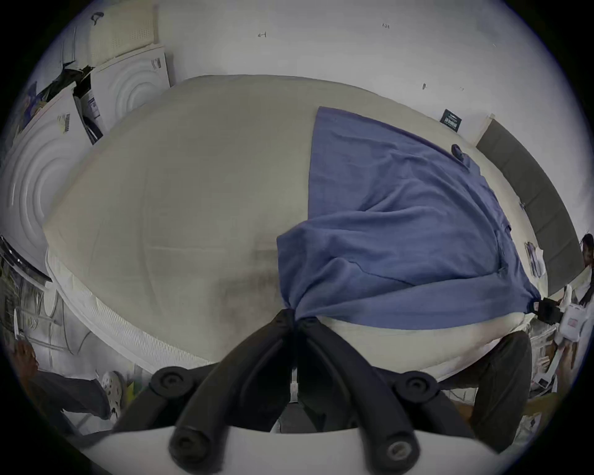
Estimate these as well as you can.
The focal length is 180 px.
Find the depth of the surface at (151, 163).
1. 9 inches 2. 6 inches
=> 1.
Under 20 inches from the camera, the surface at (178, 135)?
1. Yes 2. No
=> 1.
How far from the camera would you say the surface at (280, 155) is?
1. 10 inches 2. 5 inches
=> 1.
Q: distance between the surface at (178, 135) and the surface at (365, 113)?
1. 12 inches 2. 20 inches 3. 51 inches 4. 32 inches
=> 2.
Is the camera closer to the surface at (306, 163) than to the surface at (365, 113)?
1. Yes 2. No
=> 1.
please estimate depth for the surface at (195, 104)
1. 15 inches 2. 8 inches
=> 1.
